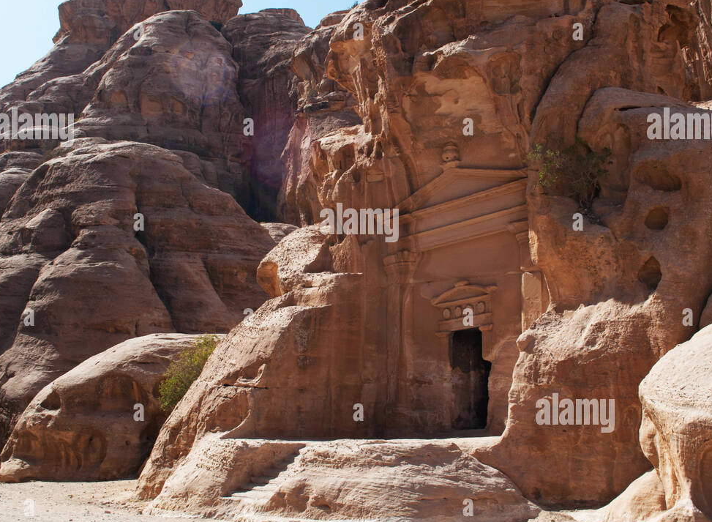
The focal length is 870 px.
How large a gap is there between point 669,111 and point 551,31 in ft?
10.7

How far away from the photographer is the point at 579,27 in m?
16.4

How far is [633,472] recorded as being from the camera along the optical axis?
12638 millimetres

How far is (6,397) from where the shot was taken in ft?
101

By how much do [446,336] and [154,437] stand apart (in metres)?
9.98

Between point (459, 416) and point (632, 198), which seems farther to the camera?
point (459, 416)

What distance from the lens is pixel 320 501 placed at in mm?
12376

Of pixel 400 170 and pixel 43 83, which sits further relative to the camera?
pixel 43 83

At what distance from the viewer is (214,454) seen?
570 inches

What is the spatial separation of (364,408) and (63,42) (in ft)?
183

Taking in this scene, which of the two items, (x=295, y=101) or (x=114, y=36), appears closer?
(x=295, y=101)

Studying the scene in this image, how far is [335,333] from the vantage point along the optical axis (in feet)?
58.3

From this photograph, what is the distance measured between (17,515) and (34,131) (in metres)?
39.4

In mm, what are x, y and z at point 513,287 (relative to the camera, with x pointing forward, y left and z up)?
(16803, -3045, -509)

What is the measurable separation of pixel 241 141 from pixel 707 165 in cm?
4289

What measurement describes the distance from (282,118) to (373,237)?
36686mm

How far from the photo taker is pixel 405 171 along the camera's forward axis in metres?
19.5

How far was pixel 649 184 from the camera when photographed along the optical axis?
46.2 ft

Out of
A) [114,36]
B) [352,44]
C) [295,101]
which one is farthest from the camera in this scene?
[114,36]

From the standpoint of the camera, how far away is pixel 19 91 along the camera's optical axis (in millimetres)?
60979

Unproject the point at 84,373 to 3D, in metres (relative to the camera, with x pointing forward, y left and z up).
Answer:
(24.17, 7.54, -3.11)

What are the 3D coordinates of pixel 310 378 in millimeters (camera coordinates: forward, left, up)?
(17154, 894, -2309)

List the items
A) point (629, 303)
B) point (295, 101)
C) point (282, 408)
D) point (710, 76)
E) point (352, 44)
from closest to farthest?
point (629, 303) < point (282, 408) < point (352, 44) < point (710, 76) < point (295, 101)
